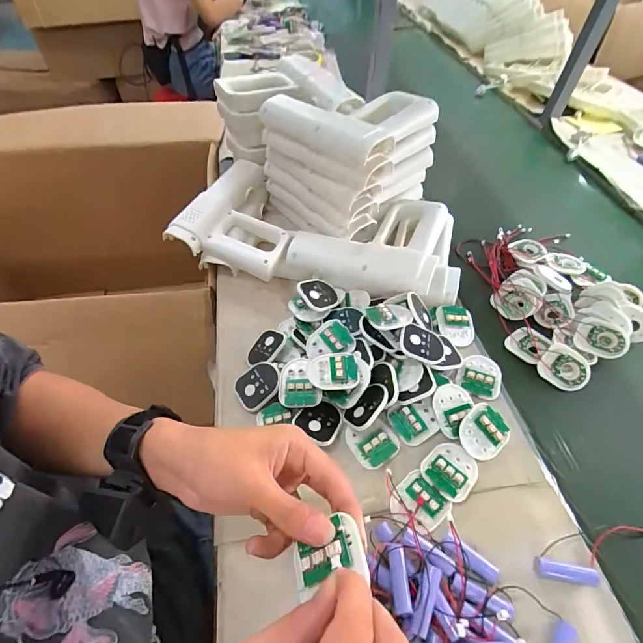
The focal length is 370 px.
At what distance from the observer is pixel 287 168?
578 mm

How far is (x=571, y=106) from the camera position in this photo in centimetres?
86.7

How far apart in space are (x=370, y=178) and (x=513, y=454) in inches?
14.99

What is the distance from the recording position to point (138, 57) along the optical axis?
5.417 feet

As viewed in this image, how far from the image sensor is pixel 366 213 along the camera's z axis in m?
0.554

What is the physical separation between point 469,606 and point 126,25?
2.200 metres

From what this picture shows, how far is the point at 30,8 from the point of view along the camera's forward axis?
1692 millimetres

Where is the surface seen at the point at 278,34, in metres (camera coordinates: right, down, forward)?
(-0.142, -0.943, 1.224)

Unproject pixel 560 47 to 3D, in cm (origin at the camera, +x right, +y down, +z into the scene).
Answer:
(62.9, -71.9, 98.0)

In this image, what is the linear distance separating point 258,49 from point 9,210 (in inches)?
34.14

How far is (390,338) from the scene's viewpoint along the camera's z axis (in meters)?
0.454

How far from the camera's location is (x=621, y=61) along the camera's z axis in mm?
1265

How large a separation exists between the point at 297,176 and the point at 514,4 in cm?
103.4

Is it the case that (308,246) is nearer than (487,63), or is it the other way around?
(308,246)

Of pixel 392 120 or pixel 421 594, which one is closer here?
pixel 421 594

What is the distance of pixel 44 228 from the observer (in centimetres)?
98.9

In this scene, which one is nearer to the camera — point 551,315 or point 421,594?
point 421,594

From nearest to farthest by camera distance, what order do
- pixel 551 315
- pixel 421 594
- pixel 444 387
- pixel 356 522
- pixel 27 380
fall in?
pixel 356 522
pixel 421 594
pixel 27 380
pixel 444 387
pixel 551 315

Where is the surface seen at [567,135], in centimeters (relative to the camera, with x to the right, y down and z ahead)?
(54.5, -41.2, 82.7)

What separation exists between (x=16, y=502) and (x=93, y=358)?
0.385 m

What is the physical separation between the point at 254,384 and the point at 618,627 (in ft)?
1.296

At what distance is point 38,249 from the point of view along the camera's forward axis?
1.016 meters

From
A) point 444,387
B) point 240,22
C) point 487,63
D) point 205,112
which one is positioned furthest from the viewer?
point 240,22
